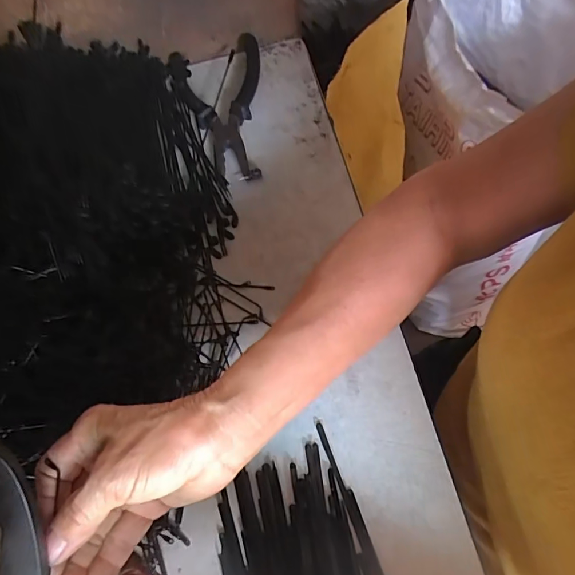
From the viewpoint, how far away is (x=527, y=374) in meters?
0.229

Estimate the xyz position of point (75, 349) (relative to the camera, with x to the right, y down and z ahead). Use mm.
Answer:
(-149, 44, 314)

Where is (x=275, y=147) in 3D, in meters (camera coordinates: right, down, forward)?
(-0.011, -0.131, 0.434)

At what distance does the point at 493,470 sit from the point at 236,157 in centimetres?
33.1

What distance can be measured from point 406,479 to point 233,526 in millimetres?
116

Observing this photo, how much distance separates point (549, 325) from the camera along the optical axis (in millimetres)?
216

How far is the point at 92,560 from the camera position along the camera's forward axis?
0.757 ft

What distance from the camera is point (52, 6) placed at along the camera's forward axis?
44.3cm

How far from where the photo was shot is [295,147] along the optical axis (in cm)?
43.0

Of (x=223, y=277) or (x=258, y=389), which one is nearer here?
(x=258, y=389)

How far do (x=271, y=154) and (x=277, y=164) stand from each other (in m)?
0.014

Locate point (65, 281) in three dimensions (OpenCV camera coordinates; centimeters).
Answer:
(-16.5, -0.3, 33.5)

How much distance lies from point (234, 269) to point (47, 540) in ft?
0.737

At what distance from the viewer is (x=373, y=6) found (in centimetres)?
66.2

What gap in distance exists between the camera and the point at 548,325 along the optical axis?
0.217 metres

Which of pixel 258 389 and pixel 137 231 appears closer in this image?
pixel 258 389

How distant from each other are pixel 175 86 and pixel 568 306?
41.7 centimetres

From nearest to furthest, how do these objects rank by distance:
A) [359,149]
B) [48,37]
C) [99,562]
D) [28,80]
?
1. [99,562]
2. [28,80]
3. [48,37]
4. [359,149]

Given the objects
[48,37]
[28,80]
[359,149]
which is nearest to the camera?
[28,80]

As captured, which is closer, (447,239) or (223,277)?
(447,239)

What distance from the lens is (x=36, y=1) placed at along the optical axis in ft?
1.427

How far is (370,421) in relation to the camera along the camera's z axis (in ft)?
0.990

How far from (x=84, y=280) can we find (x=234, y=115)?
0.700 feet
